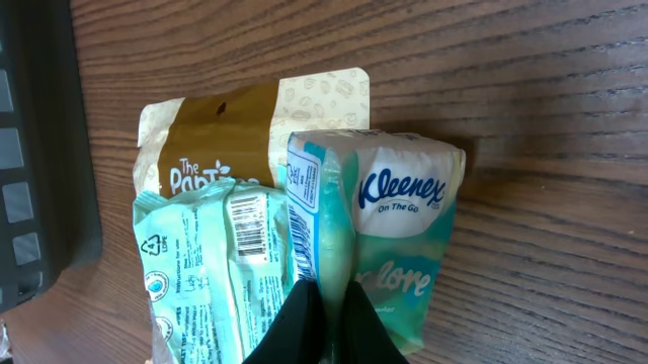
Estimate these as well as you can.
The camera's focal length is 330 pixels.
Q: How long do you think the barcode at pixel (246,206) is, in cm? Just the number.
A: 2.7
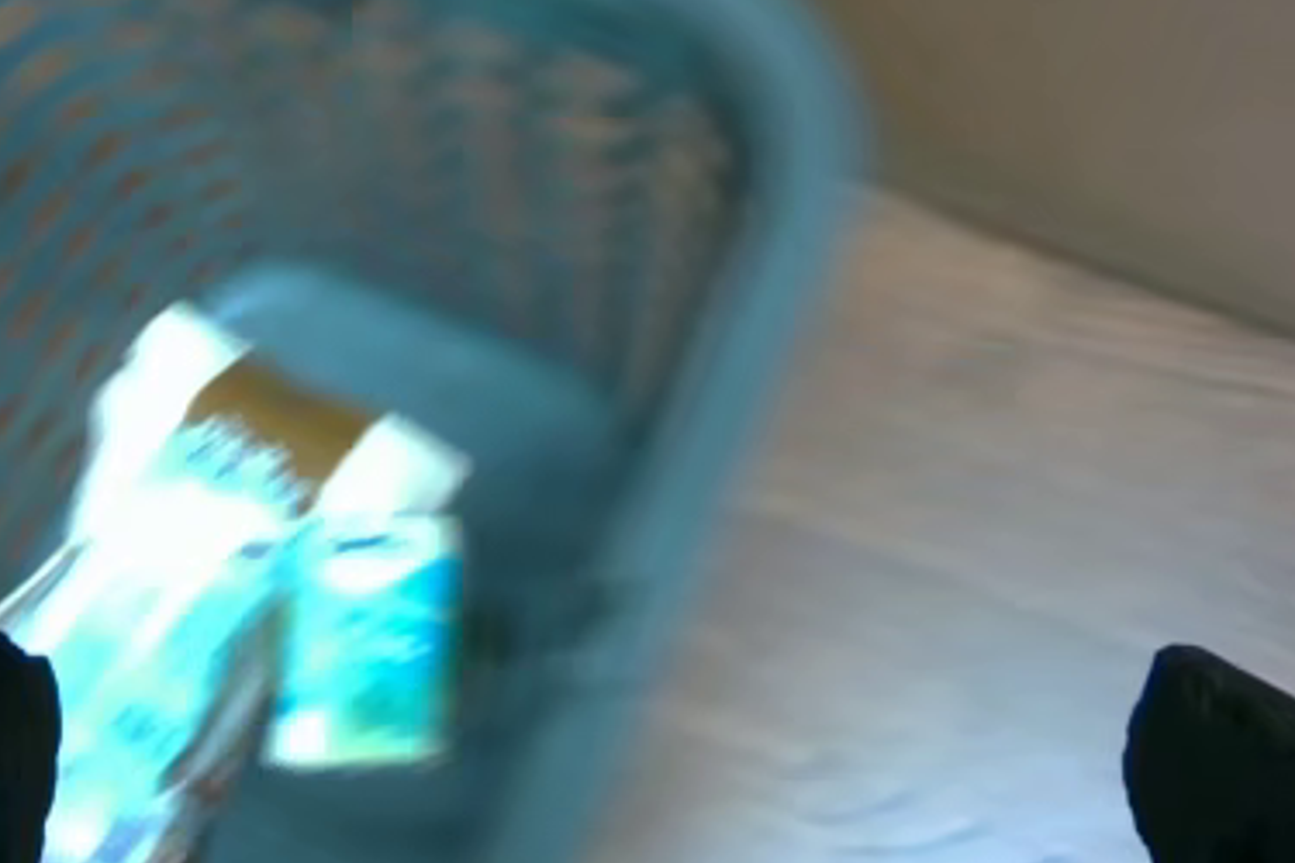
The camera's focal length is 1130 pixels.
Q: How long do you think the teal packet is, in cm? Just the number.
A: 7.5
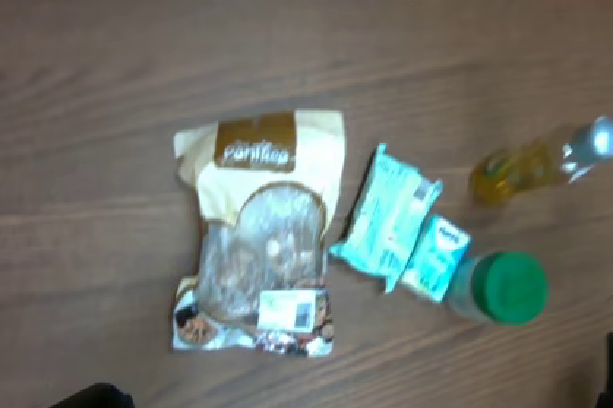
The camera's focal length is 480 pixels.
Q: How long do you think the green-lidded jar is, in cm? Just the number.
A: 8.9
